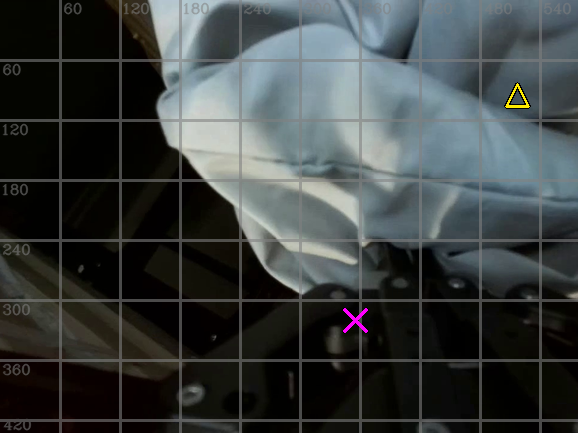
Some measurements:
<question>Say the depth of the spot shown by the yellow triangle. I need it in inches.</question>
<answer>about 5.4 inches</answer>
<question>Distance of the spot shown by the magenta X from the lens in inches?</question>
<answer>about 4.7 inches</answer>
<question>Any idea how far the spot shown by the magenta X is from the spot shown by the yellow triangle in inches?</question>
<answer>about 3.5 inches</answer>
